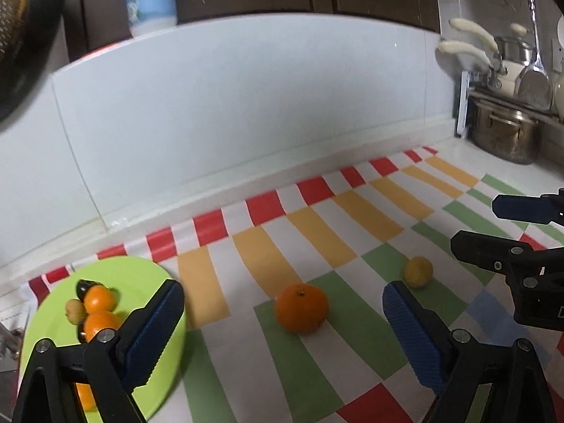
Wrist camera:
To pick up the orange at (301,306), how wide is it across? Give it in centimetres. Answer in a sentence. The breadth of the orange at (301,306) is about 4 centimetres.
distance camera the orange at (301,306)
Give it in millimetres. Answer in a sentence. The orange at (301,306) appears at a camera distance of 178 millimetres.
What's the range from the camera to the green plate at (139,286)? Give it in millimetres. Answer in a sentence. The green plate at (139,286) sits 229 millimetres from the camera.
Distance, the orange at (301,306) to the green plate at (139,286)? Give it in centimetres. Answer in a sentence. The Euclidean distance from the orange at (301,306) to the green plate at (139,286) measures 17 centimetres.
